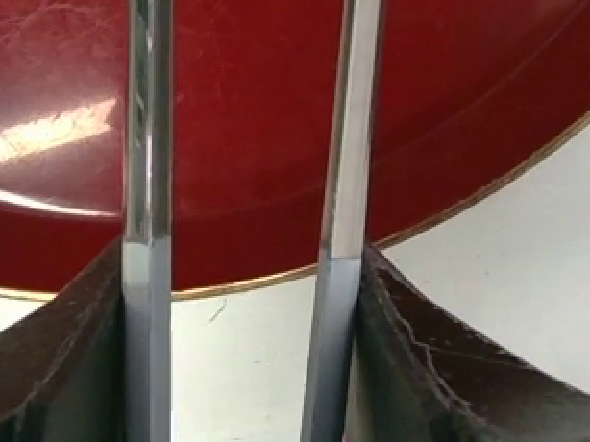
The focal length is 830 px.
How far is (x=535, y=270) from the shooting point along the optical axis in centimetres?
22.5

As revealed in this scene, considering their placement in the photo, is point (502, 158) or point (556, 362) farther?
point (556, 362)

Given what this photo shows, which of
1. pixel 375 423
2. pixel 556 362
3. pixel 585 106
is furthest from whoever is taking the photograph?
pixel 556 362

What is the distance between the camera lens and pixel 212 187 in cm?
20.5

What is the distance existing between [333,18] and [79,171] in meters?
0.07

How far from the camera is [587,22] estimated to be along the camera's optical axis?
0.637 feet

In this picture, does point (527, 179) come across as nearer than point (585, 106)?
No

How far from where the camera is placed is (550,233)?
22.1 centimetres

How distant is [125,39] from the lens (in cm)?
18.6

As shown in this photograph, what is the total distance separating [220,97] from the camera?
197 mm

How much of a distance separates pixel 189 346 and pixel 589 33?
0.13 meters

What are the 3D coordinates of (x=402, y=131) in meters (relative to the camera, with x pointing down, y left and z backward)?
(-0.022, -0.026, -0.205)

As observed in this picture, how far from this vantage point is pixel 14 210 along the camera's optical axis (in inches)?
7.92

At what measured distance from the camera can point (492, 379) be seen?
0.09m

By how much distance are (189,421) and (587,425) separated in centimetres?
17.6

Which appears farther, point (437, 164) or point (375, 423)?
point (437, 164)

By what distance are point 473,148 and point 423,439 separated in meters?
0.13

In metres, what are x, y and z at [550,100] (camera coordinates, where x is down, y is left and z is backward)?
(-0.028, -0.058, -0.191)

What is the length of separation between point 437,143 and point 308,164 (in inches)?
1.25

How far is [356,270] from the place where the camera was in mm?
123

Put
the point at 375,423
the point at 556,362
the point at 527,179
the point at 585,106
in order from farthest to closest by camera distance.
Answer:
the point at 556,362
the point at 527,179
the point at 585,106
the point at 375,423

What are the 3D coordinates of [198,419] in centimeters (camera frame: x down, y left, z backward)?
(5.4, 2.7, -23.3)

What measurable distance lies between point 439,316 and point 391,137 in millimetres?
105
